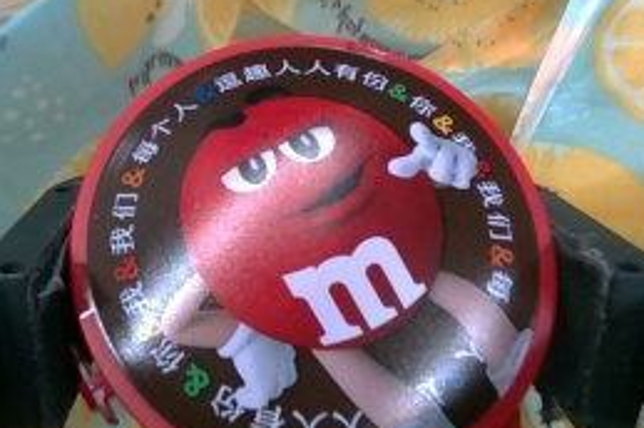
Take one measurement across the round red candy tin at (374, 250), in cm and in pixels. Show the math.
Physical size ≈ 6.2 cm
Opposite edges: (70, 250), (550, 250)
Apparent size = 550 - 70 = 480 px
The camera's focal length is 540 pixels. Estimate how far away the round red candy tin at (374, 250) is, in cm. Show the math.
Distance = focal length · physical size / apparent size = 540 · 6.2 / 480 = 7.0 cm
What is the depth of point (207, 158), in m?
0.073
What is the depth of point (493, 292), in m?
0.066
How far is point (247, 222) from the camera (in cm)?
6.9
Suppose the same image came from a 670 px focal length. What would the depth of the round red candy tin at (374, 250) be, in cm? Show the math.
Distance = focal length · physical size / apparent size = 670 · 6.2 / 480 = 8.7 cm
